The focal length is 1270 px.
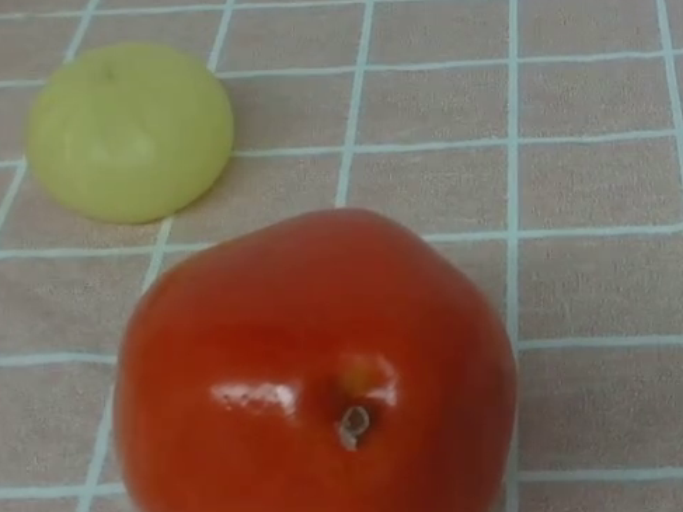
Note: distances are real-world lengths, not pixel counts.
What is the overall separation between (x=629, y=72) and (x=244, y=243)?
0.585ft

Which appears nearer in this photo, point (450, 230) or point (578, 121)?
point (450, 230)

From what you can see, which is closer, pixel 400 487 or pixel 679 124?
pixel 400 487

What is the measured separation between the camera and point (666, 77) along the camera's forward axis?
38.1 cm

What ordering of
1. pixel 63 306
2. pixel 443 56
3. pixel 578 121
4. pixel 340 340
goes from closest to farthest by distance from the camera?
pixel 340 340
pixel 63 306
pixel 578 121
pixel 443 56

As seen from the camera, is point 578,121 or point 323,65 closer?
point 578,121

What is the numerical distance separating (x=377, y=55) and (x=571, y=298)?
12.6 cm

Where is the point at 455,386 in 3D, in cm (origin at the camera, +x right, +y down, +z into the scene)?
(2.0, 2.4, 22.8)

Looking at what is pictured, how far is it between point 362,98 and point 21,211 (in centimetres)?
10.6

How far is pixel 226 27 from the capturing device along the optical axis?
43.3 centimetres

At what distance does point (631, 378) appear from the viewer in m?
0.30

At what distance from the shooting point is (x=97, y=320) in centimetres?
34.0

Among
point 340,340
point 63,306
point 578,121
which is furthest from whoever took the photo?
point 578,121

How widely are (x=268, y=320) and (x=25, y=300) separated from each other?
0.14m

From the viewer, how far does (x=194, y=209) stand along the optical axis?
0.37 metres

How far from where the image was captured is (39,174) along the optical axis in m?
0.36

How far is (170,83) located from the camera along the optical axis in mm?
355

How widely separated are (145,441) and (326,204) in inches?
5.50

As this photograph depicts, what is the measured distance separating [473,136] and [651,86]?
0.06 meters

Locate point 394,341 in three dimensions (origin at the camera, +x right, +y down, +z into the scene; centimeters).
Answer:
(0.9, 1.5, 22.3)

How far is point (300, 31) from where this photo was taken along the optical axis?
426 millimetres

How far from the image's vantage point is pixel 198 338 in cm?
22.9

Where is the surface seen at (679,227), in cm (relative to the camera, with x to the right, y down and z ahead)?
(9.0, -0.8, 33.5)
